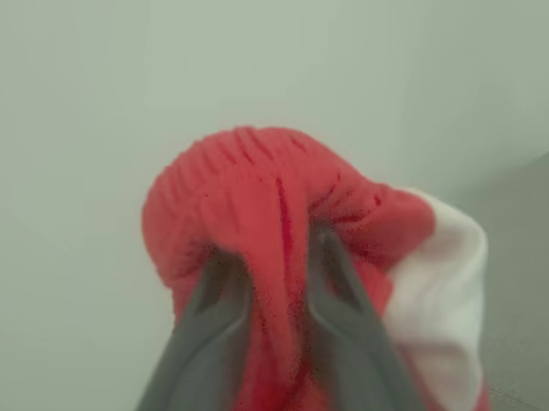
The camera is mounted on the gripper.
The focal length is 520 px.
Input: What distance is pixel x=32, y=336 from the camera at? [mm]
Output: approx. 577 millimeters
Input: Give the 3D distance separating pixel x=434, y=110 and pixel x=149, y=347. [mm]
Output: approx. 695 millimeters
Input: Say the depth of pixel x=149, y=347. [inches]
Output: approx. 26.7 inches
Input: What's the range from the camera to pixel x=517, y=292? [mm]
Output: approx. 582 millimeters
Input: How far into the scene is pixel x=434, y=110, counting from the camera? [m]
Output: approx. 1.011 meters
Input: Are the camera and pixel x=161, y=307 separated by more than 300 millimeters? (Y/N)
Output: Y
